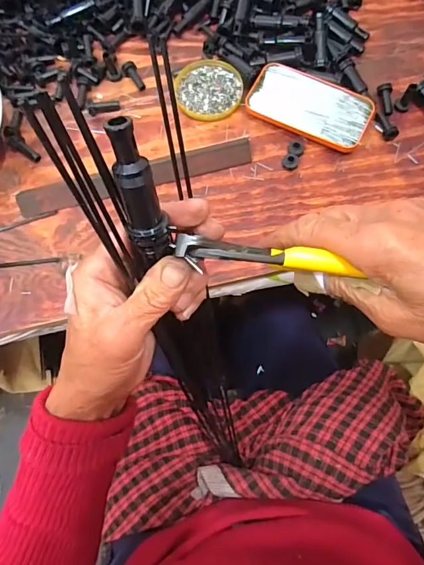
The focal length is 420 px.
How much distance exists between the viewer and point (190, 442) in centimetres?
53.7

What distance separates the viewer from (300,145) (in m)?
0.47

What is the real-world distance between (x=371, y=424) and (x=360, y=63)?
1.466 feet

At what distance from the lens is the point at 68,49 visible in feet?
1.72

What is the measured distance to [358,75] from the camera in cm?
49.2

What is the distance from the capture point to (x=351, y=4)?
0.53 m

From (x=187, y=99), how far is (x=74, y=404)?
387 mm

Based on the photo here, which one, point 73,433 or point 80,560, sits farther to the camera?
point 80,560

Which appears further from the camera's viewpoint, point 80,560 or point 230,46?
point 230,46

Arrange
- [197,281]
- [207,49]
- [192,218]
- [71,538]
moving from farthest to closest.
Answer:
[207,49] > [71,538] > [197,281] > [192,218]

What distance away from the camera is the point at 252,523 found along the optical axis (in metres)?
0.44

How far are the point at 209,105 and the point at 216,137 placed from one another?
0.146ft

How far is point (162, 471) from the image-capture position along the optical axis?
54.0cm

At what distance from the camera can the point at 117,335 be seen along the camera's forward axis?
23.7cm

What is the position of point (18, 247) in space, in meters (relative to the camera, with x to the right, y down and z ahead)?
(-0.213, -0.040, 0.475)

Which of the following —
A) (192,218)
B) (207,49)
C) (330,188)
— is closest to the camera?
(192,218)

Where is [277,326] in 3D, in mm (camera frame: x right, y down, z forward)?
(98, 64, 620)

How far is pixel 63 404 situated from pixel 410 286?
21.8cm

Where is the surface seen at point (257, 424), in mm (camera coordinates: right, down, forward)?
(61, 182, 552)

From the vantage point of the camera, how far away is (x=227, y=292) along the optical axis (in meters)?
0.48

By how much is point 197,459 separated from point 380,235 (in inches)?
16.83

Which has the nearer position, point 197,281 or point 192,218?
point 192,218

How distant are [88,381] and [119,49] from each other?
46.7 cm
